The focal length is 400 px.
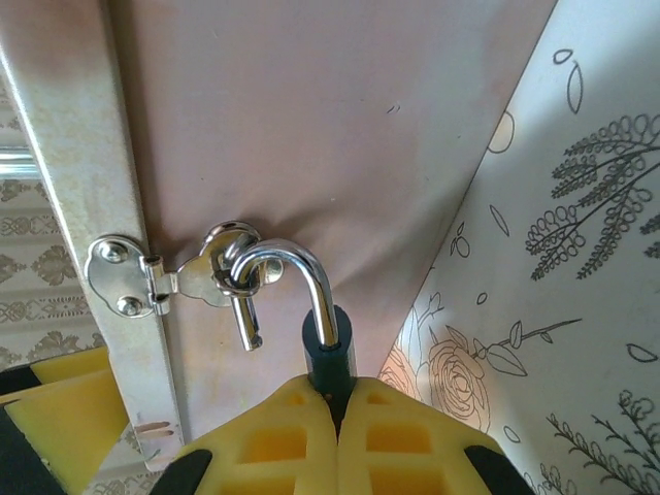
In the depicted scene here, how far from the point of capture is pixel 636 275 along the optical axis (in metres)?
0.060

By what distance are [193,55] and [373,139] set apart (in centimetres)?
3.7

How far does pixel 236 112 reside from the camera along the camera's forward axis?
0.072 metres

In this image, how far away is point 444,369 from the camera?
11.1 centimetres

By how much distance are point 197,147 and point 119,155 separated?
0.013m

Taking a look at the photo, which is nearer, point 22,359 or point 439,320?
point 439,320

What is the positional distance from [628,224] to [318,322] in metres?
0.059

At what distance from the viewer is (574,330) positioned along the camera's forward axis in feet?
0.232

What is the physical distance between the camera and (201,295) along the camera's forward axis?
0.095 metres

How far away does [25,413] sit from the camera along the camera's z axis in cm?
11.7

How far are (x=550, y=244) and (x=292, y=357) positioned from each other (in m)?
0.082

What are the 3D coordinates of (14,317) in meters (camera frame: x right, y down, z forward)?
(-0.495, 0.109, 0.620)

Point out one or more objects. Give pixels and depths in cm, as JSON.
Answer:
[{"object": "dark padlock", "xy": [327, 353], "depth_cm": 8.7}, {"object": "pink tin", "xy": [310, 114], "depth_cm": 7.6}]

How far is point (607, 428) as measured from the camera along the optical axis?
6.6cm

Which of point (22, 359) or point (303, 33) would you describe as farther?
point (22, 359)

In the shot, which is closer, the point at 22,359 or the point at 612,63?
the point at 612,63

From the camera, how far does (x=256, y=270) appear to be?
0.093 m

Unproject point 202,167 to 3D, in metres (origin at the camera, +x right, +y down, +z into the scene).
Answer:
(-0.025, -0.015, 0.077)
